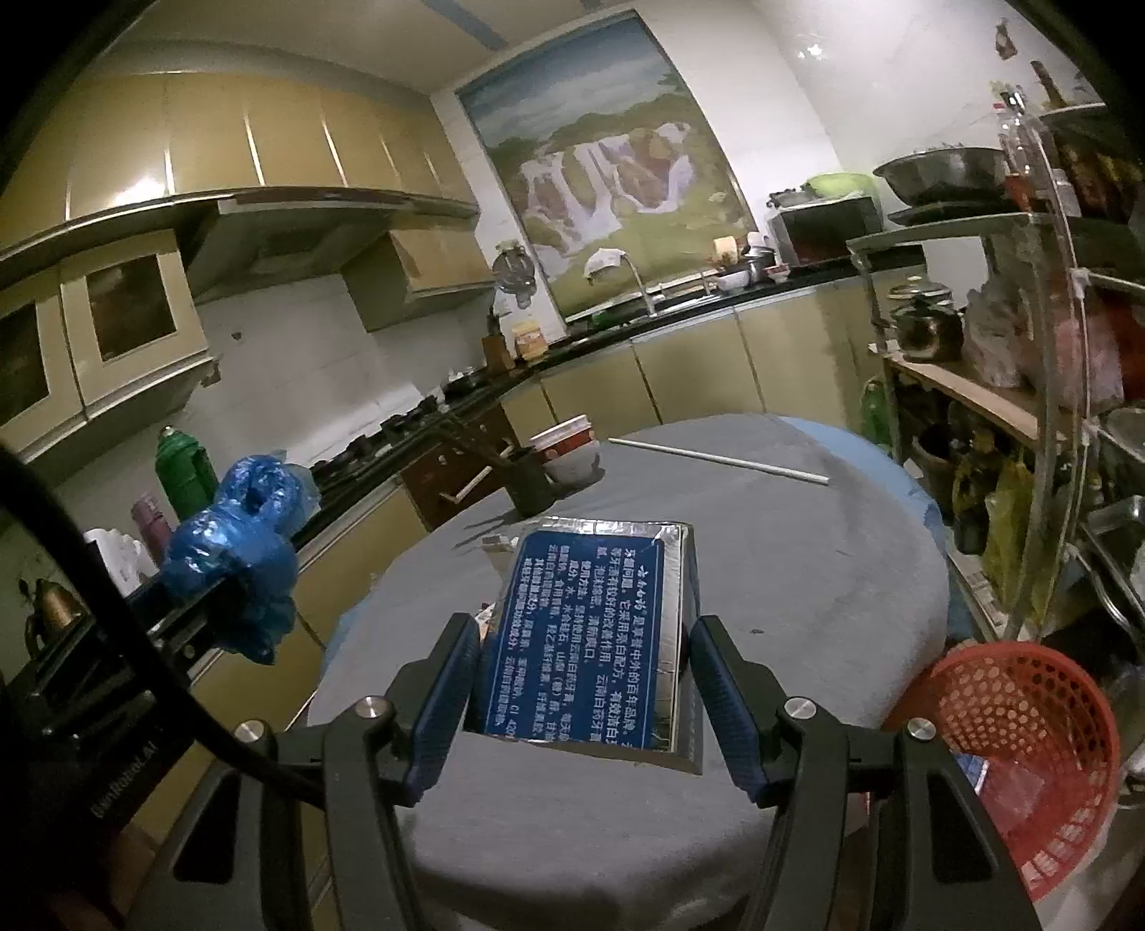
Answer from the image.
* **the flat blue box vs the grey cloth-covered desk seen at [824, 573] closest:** The flat blue box.
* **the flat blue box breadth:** 0.050 meters.
